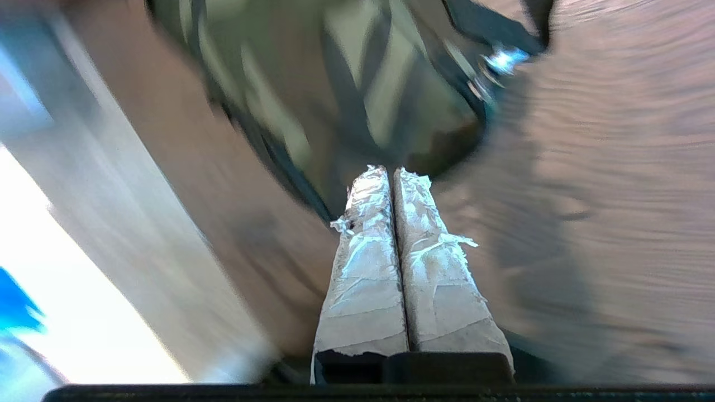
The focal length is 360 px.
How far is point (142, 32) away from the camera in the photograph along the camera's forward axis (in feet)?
1.796

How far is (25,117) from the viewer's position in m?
0.529

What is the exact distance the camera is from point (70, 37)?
0.614 m

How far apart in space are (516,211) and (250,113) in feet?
1.060

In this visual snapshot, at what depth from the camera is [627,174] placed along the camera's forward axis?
1.205 ft

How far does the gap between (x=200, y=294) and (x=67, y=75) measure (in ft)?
1.657

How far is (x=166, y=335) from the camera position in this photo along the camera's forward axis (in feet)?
3.342

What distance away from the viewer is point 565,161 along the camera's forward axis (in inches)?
15.24

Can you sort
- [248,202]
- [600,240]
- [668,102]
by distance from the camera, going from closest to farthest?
1. [668,102]
2. [600,240]
3. [248,202]

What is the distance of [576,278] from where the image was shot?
0.443 m

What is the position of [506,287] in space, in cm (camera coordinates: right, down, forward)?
(20.2, 11.7, 49.1)

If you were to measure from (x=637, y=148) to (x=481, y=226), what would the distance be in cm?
18.2

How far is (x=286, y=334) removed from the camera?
76.8 cm

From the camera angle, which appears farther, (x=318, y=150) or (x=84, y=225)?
(x=84, y=225)

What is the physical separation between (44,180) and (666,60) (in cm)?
121.5

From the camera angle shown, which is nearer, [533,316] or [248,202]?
[533,316]

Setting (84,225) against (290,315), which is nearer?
(290,315)

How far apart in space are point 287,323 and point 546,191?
561 mm

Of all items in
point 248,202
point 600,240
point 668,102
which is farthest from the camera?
point 248,202

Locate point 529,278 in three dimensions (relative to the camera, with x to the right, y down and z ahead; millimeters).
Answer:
(224, 101, 471)

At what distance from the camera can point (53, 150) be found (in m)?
0.813

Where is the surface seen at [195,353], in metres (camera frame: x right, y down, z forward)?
(-0.455, 0.419, 0.992)

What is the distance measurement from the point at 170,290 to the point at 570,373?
0.850m
